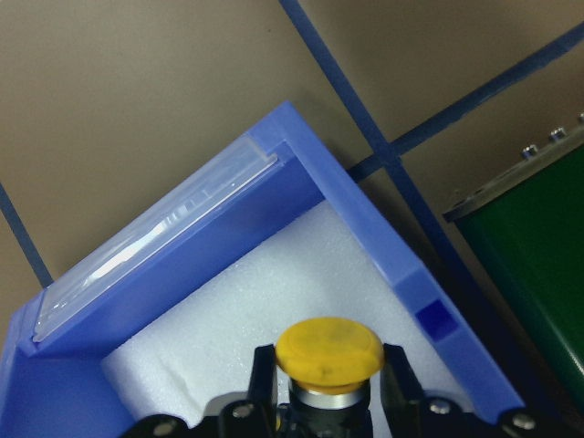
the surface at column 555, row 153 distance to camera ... 0.18 m.
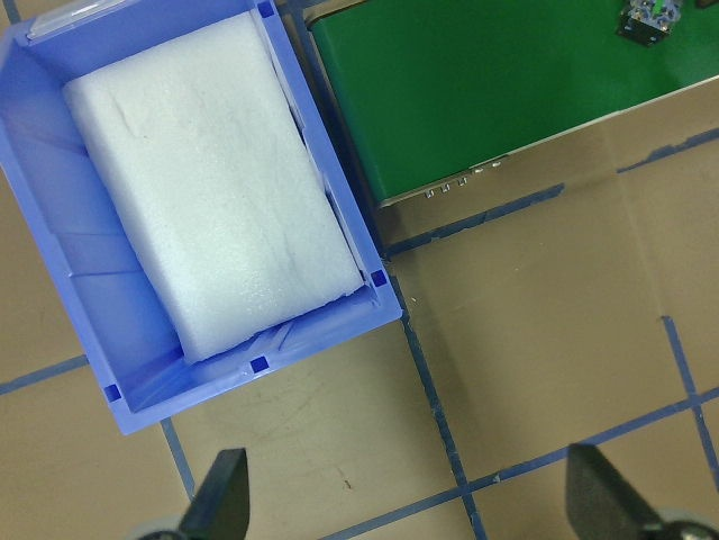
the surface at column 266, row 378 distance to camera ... 0.48 m.
